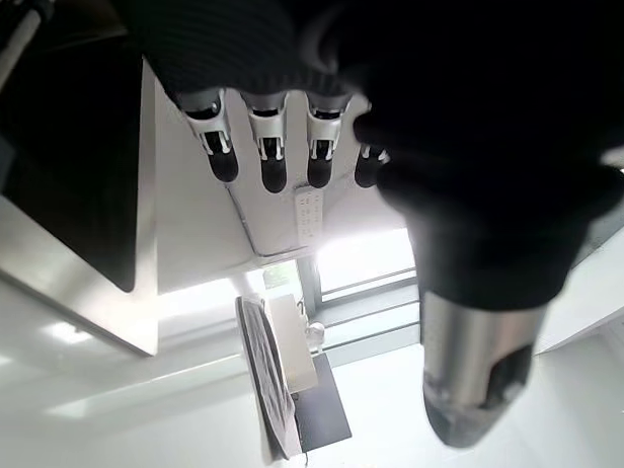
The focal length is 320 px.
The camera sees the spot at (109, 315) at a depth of 0.12 meters.
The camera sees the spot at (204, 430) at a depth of 0.18 meters.
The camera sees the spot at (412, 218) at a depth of 0.06 meters.
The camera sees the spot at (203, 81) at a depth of 0.08 meters.
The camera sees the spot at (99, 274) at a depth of 0.13 meters.
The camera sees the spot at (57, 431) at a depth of 0.08 meters.
